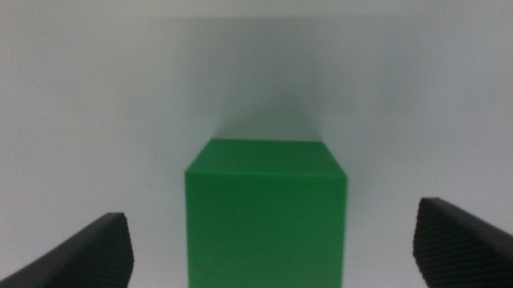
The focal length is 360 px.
Operator: on the wrist cam picture how far up or down is the green cube at (x=268, y=210) from where the fingers aim
Use a full sentence.
Robot: Seen from the wrist camera, the green cube at (x=268, y=210) sits off the gripper axis vertically, at 0.2 inches up.
Operator: How far does the arm still need to advance before the fingertips are even with the green cube at (x=268, y=210)? Use a full sentence.
Robot: Along the gripper's pointing direction, the green cube at (x=268, y=210) lies ahead of the fingertips by 0.3 inches.
